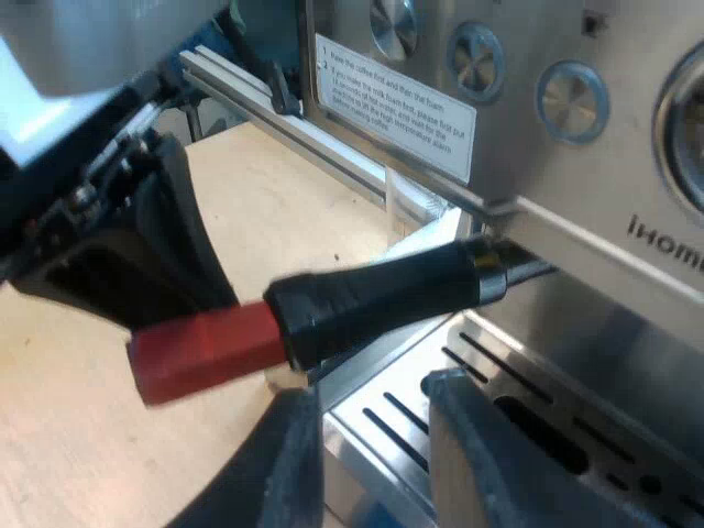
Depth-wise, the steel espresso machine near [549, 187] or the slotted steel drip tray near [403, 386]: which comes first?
The steel espresso machine
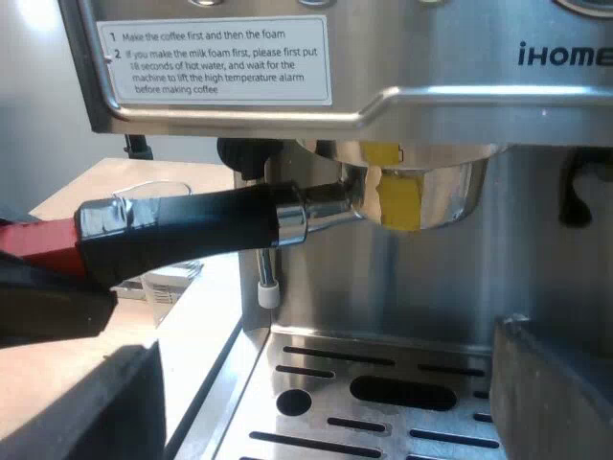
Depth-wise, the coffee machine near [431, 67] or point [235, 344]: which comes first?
The coffee machine near [431, 67]
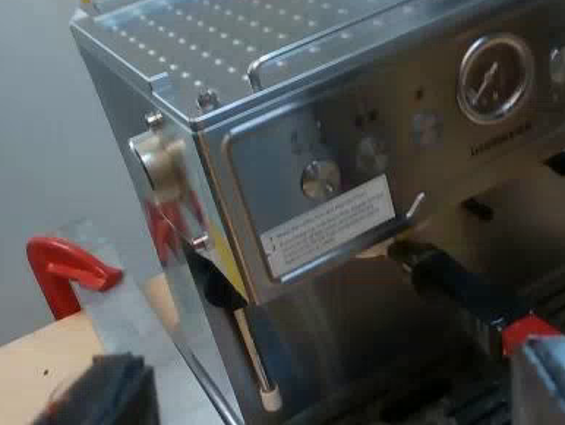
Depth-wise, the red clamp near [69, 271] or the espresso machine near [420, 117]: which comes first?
The espresso machine
